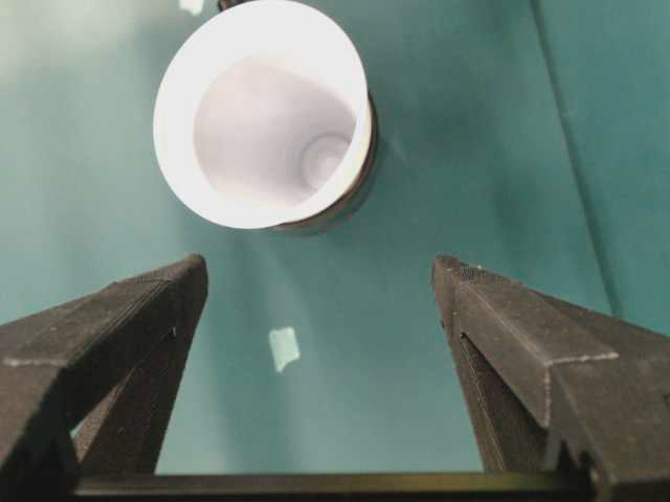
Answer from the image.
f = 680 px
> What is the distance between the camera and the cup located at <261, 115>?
276 millimetres
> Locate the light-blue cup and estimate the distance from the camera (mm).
Light-blue cup not found
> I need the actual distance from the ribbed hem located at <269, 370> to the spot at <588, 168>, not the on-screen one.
Not in frame
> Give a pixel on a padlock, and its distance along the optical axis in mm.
Not found
